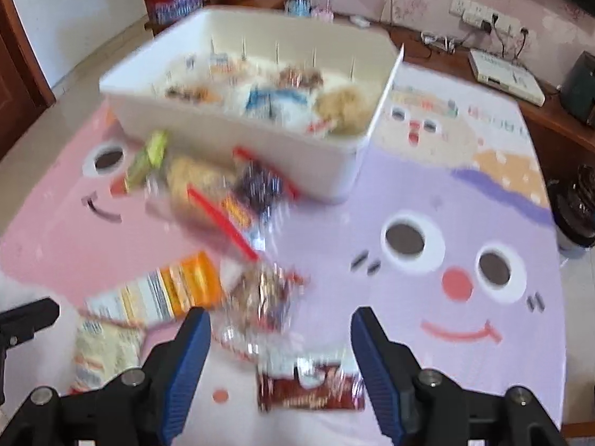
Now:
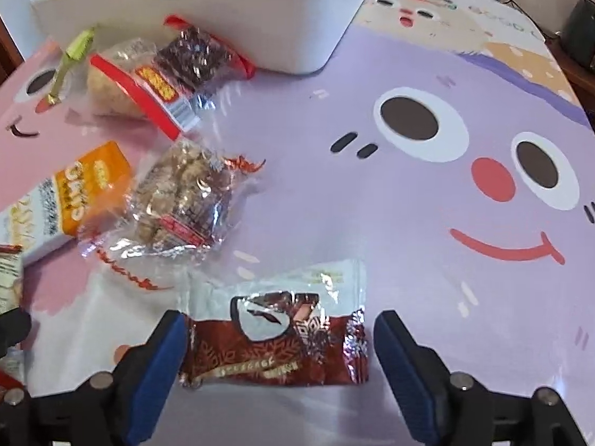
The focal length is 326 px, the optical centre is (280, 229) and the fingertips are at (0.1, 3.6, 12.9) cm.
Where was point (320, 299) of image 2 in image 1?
[341, 365]
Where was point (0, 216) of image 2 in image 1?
[109, 294]
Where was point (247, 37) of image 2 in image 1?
[297, 175]
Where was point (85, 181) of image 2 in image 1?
[190, 283]
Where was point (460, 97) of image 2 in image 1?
[444, 217]
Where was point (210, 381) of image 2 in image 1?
[279, 409]
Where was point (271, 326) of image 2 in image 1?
[314, 380]
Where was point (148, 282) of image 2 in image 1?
[245, 356]
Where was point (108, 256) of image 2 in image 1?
[218, 338]
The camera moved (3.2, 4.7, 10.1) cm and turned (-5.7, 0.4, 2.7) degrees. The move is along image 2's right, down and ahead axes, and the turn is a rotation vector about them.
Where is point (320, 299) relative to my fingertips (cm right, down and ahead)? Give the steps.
In image 1: (341, 365)
Lens distortion: too large to triangulate
Depth by eye ≈ 12.7 cm
Right of the camera = (x - centre x) * depth / focal length = (320 - 280) * 12.7 / 326 = 1.6 cm
Down from the camera = (y - centre y) * depth / focal length = (299 - 229) * 12.7 / 326 = 2.7 cm
Offset = (right, down, depth) - fingertips = (1.6, 2.7, 12.7) - (0.1, 3.6, 12.9) = (1.5, -0.9, -0.2) cm
Between the fingers? yes
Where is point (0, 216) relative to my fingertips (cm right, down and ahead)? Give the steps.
In image 1: (109, 294)
Lens distortion: too large to triangulate
Depth by eye ≈ 14.9 cm
Right of the camera ≈ -17.6 cm
Down from the camera ≈ -0.8 cm
Offset = (right, down, depth) - fingertips = (-17.6, -0.8, 14.9) - (0.1, 3.6, 12.9) = (-17.7, -4.4, 2.0) cm
Between the fingers? no
